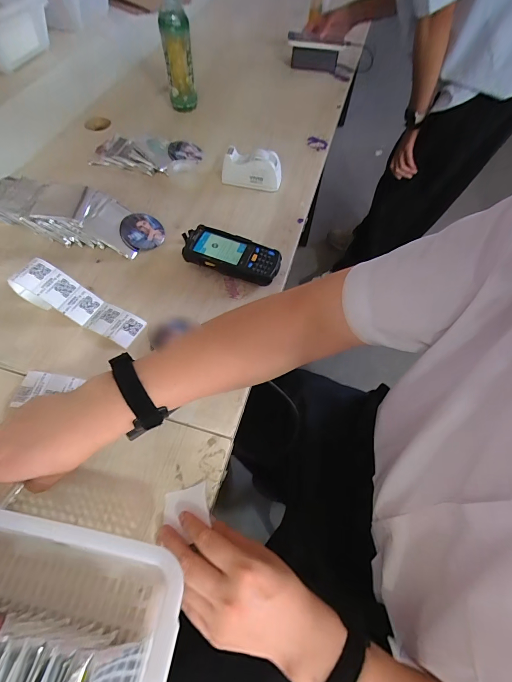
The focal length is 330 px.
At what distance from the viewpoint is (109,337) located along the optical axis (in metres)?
0.478

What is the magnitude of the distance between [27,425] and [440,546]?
42.1 cm

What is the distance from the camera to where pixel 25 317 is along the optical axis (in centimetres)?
50.5

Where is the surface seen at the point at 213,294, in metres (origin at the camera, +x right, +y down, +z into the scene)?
(-0.067, -0.073, 0.525)

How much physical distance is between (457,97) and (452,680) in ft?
3.794

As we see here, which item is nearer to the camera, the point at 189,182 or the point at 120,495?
the point at 120,495

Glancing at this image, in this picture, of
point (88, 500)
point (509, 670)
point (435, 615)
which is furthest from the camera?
point (88, 500)

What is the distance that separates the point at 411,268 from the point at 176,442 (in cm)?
32.5

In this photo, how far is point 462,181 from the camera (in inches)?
41.44

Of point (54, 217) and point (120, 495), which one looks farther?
point (54, 217)

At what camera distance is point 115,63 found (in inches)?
41.73

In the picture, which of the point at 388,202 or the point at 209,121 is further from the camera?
the point at 388,202

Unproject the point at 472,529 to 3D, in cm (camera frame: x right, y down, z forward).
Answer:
(19.2, 16.7, 29.5)

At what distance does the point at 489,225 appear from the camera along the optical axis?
0.249m

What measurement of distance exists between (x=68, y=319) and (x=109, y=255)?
14.0 cm

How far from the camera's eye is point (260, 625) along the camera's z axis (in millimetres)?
296

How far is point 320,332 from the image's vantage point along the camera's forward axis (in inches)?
13.84

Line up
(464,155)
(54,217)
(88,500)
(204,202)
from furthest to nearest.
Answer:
(464,155)
(204,202)
(54,217)
(88,500)

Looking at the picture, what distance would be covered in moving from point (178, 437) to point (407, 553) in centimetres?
28.8

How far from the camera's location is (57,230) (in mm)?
561

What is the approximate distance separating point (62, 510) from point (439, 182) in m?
1.252

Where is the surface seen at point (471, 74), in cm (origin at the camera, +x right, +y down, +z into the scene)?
(53.9, -66.8, 83.3)

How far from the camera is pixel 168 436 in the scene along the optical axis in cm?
41.6
